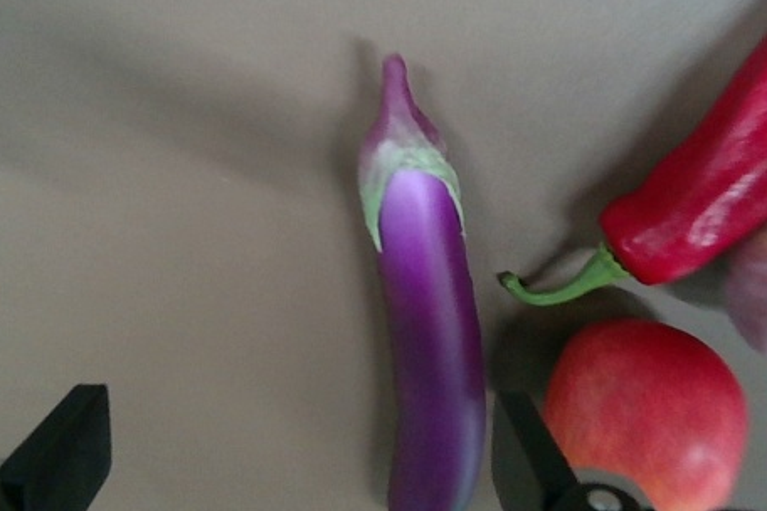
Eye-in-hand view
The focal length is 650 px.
Query: To bring the chili to the eggplant, is the motion to the right or to the left in the image?
a. left
b. right
Result: a.
Query: Within the camera frame, is the chili situated up or down from the eggplant?
a. up
b. down
Result: a.
